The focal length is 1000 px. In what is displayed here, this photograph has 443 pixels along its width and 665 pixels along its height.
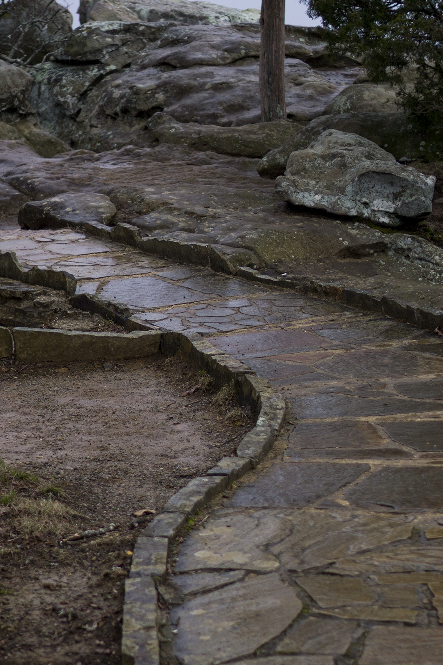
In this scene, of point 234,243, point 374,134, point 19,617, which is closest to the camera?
point 19,617

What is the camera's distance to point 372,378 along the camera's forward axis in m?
6.82

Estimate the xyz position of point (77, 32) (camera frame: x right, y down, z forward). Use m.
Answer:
(-3.06, -6.40, 21.45)

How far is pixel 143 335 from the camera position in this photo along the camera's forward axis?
313 inches

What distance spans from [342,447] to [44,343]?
3.42 m

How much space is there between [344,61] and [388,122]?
253 inches

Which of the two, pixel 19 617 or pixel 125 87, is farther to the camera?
pixel 125 87

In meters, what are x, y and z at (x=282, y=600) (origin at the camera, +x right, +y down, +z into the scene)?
(0.23, 1.02, 3.82)

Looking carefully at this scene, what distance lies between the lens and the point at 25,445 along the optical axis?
5970 millimetres

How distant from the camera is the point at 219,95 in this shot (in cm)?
1774

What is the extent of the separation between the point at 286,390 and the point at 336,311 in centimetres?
252

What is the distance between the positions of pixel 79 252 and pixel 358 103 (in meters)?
6.31

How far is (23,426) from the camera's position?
252 inches

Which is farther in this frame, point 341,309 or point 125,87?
point 125,87

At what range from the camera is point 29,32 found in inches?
863

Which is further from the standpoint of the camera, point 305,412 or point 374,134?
point 374,134

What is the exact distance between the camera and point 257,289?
976 cm

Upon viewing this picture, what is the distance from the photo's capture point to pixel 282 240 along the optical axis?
1080 cm

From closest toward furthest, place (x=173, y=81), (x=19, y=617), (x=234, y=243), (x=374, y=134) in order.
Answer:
1. (x=19, y=617)
2. (x=234, y=243)
3. (x=374, y=134)
4. (x=173, y=81)

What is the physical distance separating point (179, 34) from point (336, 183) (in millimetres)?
10548

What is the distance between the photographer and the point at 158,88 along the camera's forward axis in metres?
18.5

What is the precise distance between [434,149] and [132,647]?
11078 millimetres

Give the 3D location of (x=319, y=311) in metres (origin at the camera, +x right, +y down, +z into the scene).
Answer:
(0.87, -0.19, 8.91)
